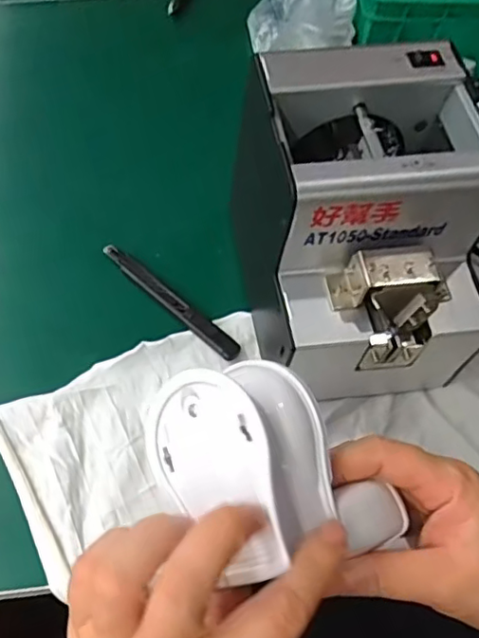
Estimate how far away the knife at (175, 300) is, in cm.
45.6
